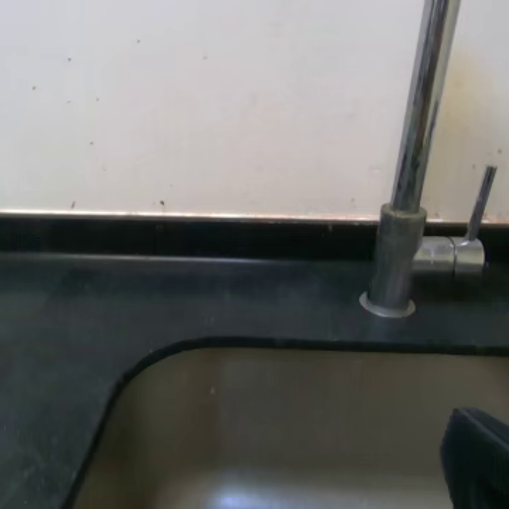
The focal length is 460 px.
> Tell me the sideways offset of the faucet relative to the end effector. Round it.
Probably 17 cm right.
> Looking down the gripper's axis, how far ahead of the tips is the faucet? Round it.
Looks like 31 cm.
